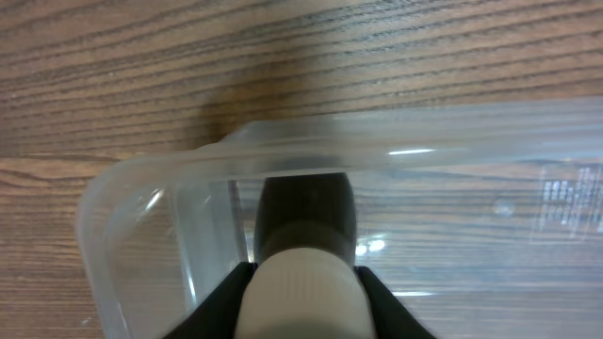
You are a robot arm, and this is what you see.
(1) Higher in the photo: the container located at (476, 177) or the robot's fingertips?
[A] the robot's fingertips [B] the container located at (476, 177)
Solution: [B] the container located at (476, 177)
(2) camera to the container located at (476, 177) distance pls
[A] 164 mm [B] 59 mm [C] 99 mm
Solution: [A] 164 mm
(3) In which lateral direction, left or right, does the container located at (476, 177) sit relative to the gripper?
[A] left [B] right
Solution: [B] right
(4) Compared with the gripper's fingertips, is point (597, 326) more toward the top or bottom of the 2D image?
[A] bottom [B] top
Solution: [A] bottom
